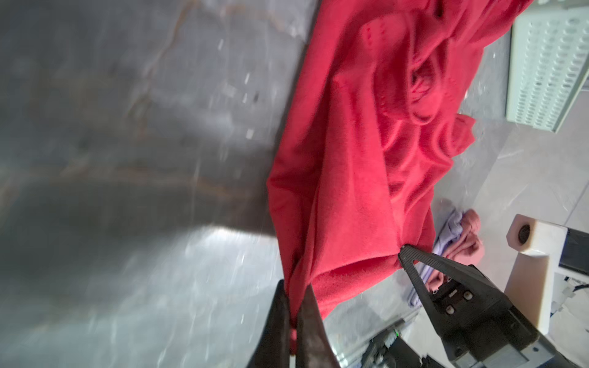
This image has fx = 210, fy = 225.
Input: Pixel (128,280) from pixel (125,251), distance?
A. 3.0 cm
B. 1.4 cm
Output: B
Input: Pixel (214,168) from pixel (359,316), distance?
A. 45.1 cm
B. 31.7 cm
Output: B
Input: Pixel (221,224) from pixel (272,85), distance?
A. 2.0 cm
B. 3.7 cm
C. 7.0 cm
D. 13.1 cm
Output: C
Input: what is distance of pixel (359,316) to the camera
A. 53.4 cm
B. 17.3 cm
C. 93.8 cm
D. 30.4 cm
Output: D
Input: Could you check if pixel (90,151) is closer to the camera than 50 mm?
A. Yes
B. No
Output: B
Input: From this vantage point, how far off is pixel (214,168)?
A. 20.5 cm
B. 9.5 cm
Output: B
